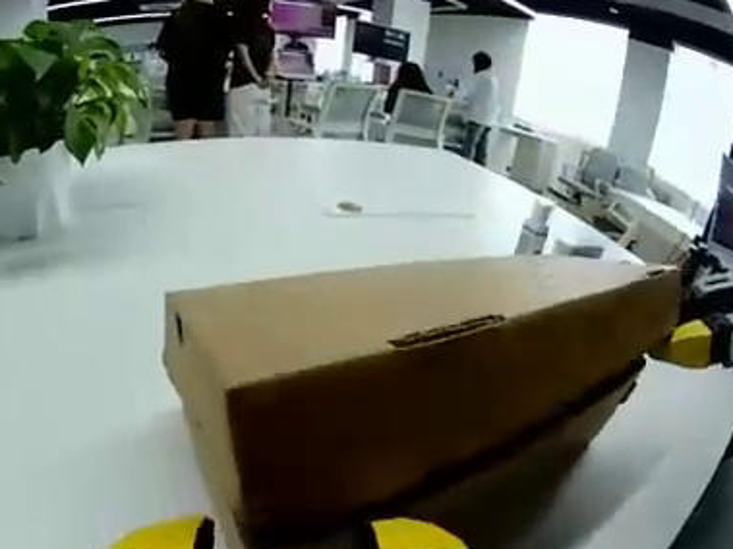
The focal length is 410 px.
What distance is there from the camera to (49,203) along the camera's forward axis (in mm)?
422

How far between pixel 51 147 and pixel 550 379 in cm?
55.3

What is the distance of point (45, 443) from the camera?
0.186m

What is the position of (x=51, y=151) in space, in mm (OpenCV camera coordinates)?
(-378, -175, 385)

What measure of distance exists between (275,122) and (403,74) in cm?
117.9

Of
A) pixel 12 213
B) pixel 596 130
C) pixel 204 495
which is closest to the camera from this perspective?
pixel 204 495

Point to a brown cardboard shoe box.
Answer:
(410, 381)

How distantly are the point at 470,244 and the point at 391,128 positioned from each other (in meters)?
2.685

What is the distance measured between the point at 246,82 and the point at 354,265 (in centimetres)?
257.4

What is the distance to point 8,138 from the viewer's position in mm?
311

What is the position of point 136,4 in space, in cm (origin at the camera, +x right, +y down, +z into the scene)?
(-322.5, -446.4, 464.8)

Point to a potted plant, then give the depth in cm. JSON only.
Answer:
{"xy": [14, 101], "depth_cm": 29.5}

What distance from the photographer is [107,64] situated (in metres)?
0.430

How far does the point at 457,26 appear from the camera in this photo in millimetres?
6046

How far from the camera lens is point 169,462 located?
0.674ft

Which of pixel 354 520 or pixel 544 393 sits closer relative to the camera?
pixel 354 520

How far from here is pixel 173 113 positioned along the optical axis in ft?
8.083

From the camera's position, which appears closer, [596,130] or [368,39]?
[368,39]

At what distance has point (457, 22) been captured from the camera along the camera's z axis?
6.035 metres
